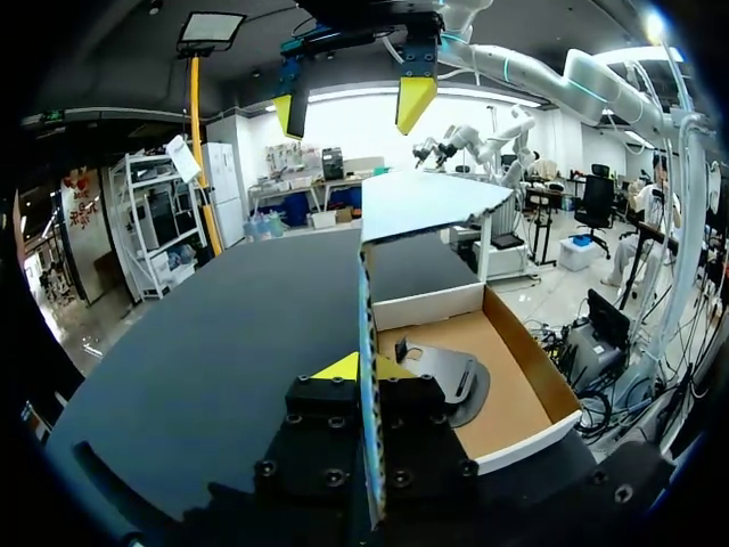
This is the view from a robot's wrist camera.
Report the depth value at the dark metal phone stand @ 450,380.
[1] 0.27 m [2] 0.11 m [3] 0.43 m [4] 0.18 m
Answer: 4
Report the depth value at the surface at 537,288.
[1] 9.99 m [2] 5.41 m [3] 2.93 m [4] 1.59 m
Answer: 4
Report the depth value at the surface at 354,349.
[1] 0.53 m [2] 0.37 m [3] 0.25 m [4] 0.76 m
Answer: 3
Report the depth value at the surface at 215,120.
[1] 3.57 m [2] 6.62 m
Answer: 1
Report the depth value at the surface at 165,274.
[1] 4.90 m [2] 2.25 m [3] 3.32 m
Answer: 2
